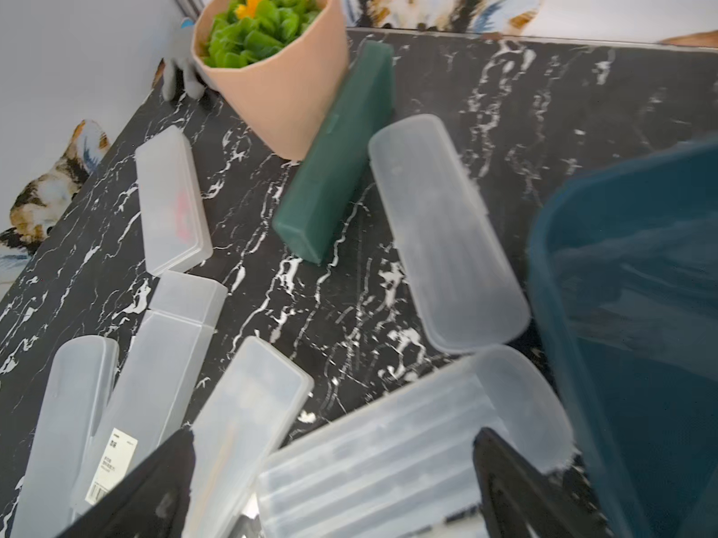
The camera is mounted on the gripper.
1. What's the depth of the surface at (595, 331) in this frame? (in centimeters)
around 22.2 cm
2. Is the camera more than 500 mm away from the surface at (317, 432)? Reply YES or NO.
NO
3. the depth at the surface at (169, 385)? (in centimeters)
around 25.2 cm
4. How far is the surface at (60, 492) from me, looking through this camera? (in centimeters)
around 25.1 cm
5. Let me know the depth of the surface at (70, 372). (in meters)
around 0.288 m
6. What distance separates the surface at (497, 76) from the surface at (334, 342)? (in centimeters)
around 30.1 cm
